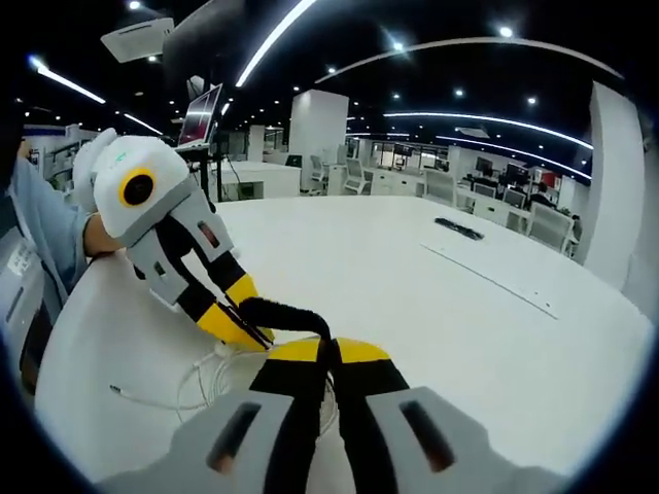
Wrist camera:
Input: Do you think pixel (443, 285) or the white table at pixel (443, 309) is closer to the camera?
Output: the white table at pixel (443, 309)
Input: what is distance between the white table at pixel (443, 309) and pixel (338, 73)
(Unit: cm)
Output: around 450 cm
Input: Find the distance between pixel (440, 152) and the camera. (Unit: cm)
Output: around 499 cm
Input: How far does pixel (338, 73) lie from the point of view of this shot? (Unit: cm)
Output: around 321 cm
